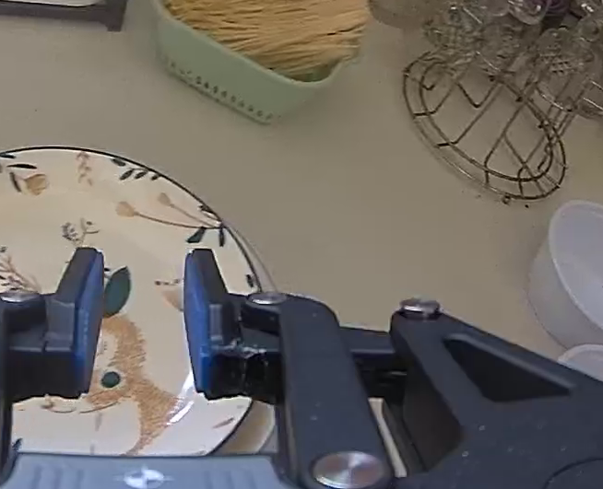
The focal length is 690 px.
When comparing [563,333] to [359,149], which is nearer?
[563,333]

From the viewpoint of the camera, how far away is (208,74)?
1.486ft

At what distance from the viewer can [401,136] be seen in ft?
1.766

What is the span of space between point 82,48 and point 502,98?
382 mm

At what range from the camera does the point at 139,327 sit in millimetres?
342

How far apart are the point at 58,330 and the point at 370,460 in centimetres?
5.4

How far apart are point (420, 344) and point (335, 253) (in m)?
0.347

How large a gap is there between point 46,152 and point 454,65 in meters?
0.339

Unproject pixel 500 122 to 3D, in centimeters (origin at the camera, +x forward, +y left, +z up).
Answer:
(59.9, -18.1, 10.2)

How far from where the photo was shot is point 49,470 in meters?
0.062

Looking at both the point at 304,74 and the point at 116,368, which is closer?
the point at 116,368

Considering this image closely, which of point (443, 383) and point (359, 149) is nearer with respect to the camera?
point (443, 383)

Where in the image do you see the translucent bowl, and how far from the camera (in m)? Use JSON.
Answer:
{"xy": [597, 273], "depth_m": 0.529}

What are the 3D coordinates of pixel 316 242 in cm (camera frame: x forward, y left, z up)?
(44.5, -1.0, 0.1)

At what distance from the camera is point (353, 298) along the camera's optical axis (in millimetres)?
431

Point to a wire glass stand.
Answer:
(490,117)

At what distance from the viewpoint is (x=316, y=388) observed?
0.084 meters

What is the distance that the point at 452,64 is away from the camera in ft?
1.774

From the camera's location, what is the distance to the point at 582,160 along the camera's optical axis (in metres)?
0.624

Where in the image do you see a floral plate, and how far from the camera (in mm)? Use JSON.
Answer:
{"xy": [57, 227], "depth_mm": 346}
